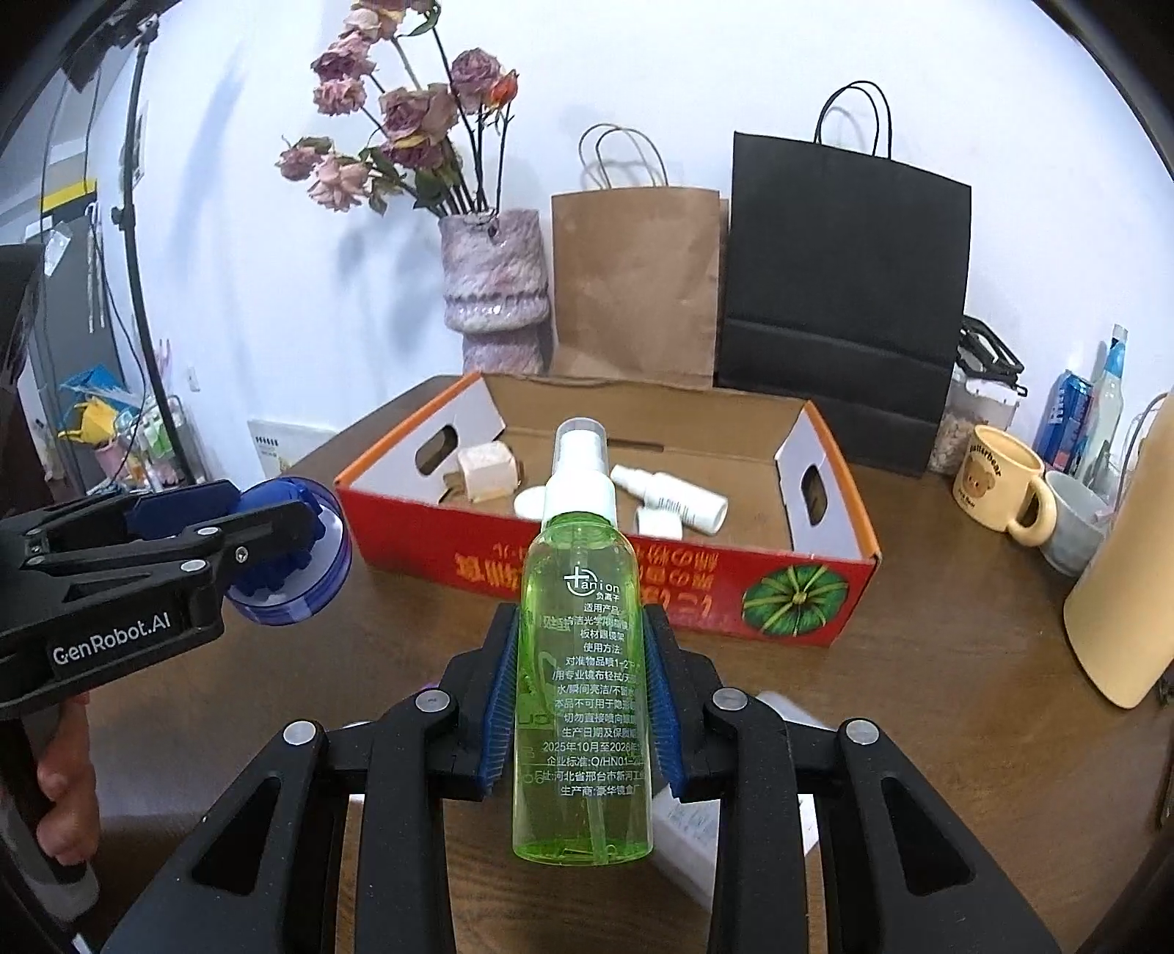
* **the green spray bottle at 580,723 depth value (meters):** 0.086
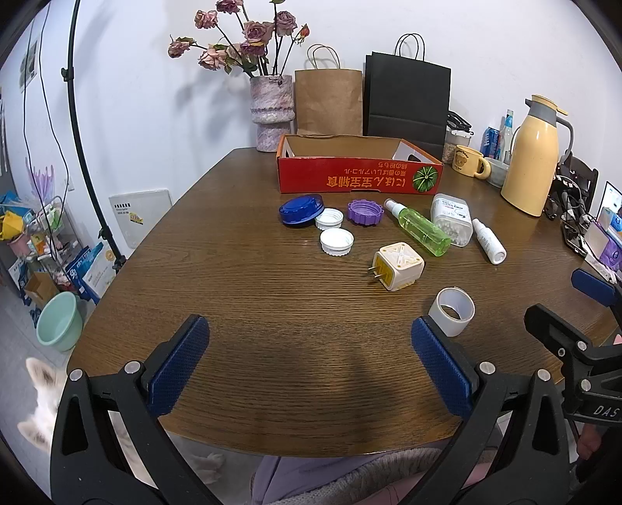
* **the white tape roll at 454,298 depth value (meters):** 0.214
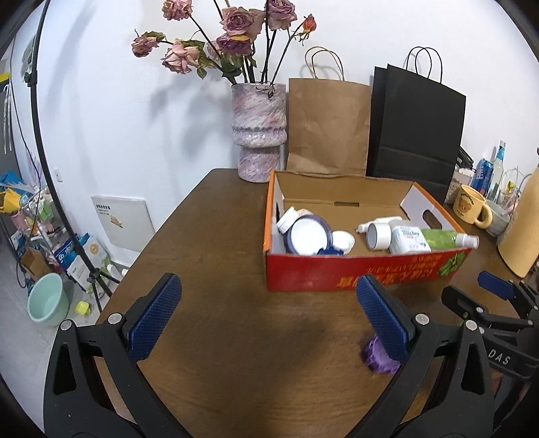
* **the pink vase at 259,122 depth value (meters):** 0.408
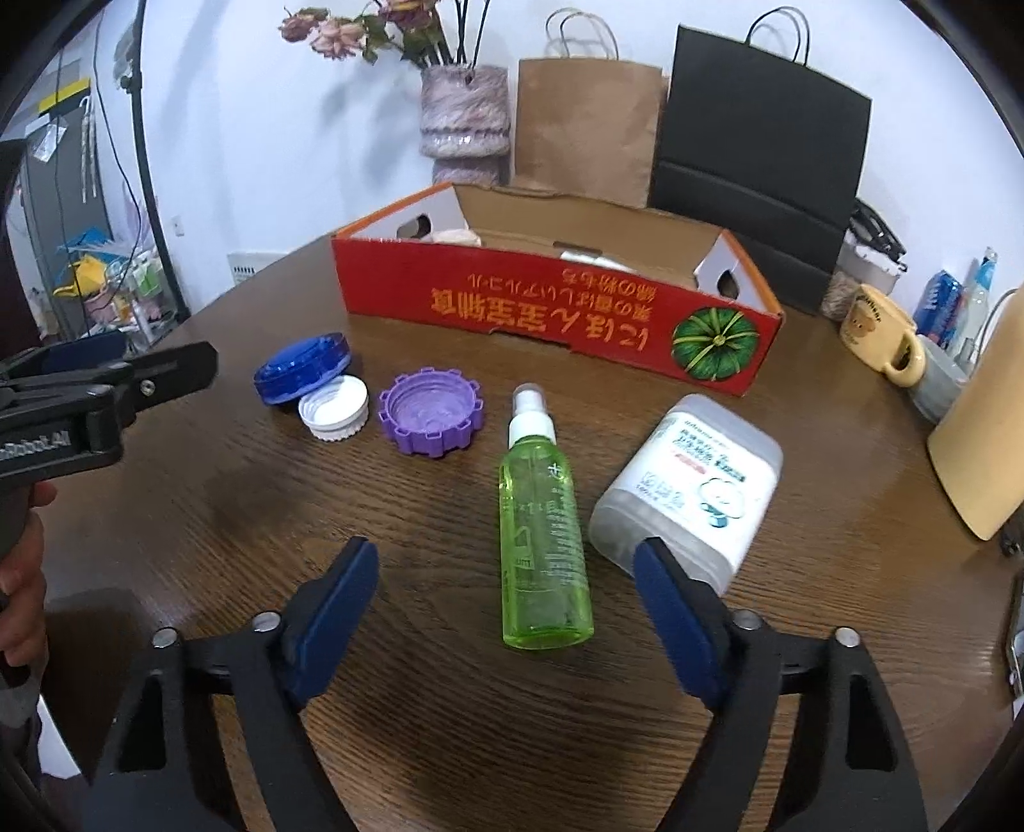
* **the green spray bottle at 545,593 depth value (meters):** 0.125
